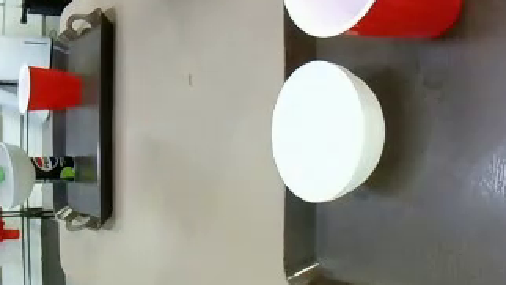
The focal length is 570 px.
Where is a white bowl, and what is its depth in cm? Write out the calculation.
Position in the image: (329, 125)
Endpoints: (328, 62), (328, 200)
Span in pixels = 200 - 62 = 138 px
Real span: about 10.8 cm
Depth = focal length * real span / span in pixels = 570 * 10.8 / 138 = 44.6 cm
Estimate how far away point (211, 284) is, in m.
0.702
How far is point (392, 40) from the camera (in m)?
0.439
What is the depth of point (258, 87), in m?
0.605
